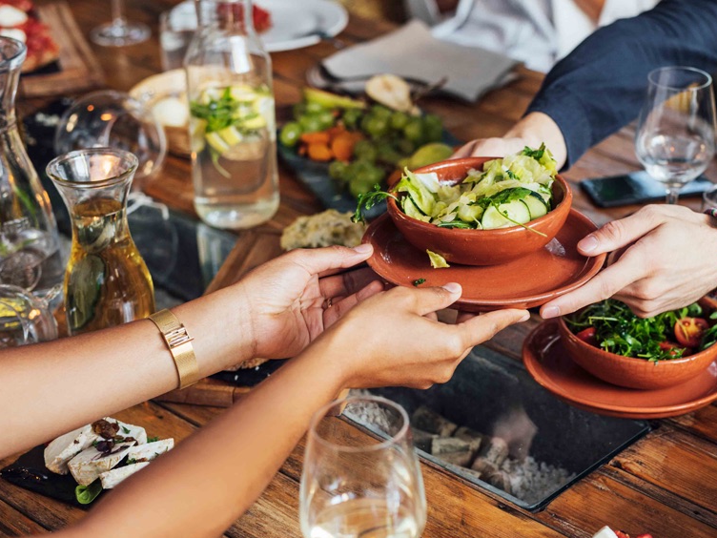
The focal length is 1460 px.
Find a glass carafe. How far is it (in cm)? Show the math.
Location: (101, 242)
Opposite edges: (90, 150), (109, 326)
Span in pixels = √((109 − 90)² + (326 − 150)²) = 177 px
Physical span ≈ 15.1 cm
Depth = focal length × physical span ÷ span in pixels = 1460 × 15.1 ÷ 177 = 124.6 cm
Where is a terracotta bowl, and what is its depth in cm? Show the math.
Location: (482, 238)
Opposite edges: (393, 222), (563, 225)
Span in pixels = √((563 − 393)² + (225 − 222)²) = 170 px
Physical span ≈ 13.5 cm
Depth = focal length × physical span ÷ span in pixels = 1460 × 13.5 ÷ 170 = 115.9 cm
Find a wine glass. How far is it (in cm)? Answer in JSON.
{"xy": [362, 486], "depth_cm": 91.8}
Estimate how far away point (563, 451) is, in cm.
132.0
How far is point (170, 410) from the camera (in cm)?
124.4
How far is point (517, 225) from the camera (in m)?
1.151
